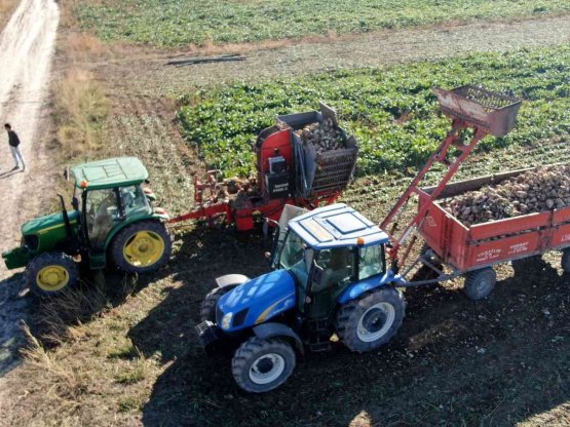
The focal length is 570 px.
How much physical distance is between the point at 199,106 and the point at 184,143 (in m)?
2.96

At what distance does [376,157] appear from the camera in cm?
1695

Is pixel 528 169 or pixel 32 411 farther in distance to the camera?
pixel 528 169

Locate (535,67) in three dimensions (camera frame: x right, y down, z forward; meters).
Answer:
(10.96, -6.41, 24.51)

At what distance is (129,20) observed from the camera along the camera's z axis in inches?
1565

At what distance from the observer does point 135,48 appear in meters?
32.2

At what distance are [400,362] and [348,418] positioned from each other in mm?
1473

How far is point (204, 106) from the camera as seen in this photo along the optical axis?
2164 cm

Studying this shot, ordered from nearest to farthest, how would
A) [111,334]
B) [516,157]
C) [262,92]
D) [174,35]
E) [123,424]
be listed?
1. [123,424]
2. [111,334]
3. [516,157]
4. [262,92]
5. [174,35]

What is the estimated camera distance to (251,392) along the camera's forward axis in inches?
356

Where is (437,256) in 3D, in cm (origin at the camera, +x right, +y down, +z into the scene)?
(305, 85, 1136)

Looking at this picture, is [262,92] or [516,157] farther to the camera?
[262,92]

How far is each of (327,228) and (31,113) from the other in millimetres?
18016

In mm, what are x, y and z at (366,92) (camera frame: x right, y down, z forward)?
(3232, -4803, 22715)

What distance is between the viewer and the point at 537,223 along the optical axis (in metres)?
10.5

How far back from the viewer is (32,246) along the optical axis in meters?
11.8

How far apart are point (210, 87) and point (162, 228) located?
44.6ft

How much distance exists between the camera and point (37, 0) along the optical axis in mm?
47612

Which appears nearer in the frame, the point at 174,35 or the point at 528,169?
the point at 528,169

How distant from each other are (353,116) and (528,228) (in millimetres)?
10973

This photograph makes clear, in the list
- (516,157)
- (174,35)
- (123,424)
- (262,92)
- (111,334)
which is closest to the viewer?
(123,424)

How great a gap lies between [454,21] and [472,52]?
916 centimetres

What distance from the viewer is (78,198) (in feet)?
38.5
